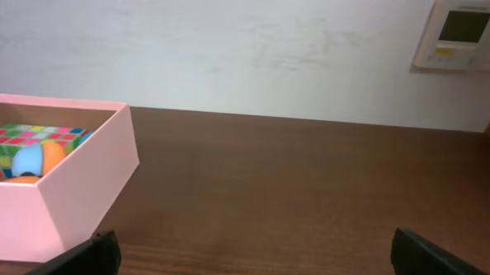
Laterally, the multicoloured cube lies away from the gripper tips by 12.6 inches to the left.
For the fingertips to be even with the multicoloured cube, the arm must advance 10.2 inches.
